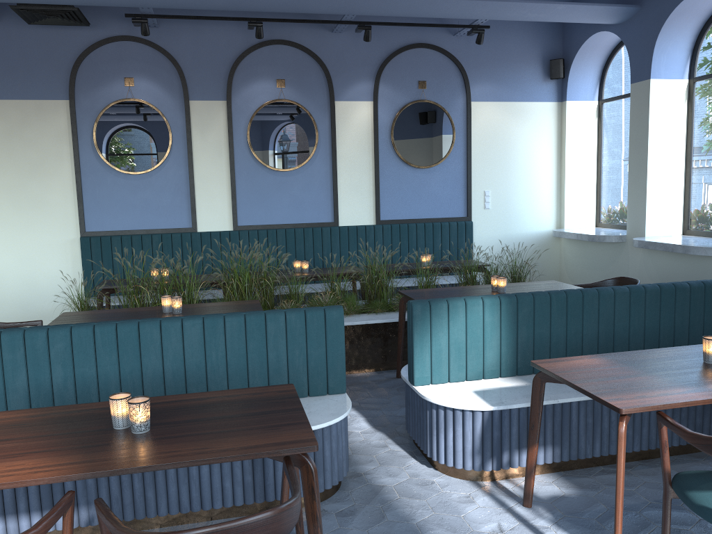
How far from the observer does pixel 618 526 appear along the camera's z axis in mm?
2379

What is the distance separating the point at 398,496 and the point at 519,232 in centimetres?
567

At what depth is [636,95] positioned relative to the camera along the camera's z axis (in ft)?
22.2

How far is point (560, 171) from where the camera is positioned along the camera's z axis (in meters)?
8.32

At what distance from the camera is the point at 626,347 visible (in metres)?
3.89

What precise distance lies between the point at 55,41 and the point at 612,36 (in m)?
6.52

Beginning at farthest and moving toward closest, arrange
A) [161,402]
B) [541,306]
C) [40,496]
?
[541,306], [40,496], [161,402]

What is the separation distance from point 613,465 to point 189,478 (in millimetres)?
2345

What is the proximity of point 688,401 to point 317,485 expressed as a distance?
4.82ft

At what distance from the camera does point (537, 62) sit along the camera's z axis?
807 cm

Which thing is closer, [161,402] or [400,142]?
[161,402]

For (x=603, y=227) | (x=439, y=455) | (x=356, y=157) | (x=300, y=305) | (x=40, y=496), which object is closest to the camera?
(x=40, y=496)

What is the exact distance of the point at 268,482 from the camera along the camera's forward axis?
10.00ft

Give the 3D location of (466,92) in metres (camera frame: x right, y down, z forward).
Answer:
(1.42, -2.23, 7.88)

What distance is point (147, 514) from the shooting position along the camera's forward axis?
2938 mm

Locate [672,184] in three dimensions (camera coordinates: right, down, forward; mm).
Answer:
(3462, -903, 6756)

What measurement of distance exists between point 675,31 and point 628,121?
4.69ft

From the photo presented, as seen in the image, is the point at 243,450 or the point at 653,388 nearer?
the point at 243,450

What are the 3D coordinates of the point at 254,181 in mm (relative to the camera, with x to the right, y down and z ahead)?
(-1221, -1036, 7443)

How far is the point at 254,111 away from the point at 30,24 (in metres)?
2.55

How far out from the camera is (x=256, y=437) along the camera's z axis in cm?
216

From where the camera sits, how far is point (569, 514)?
301 centimetres

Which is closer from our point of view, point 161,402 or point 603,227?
point 161,402
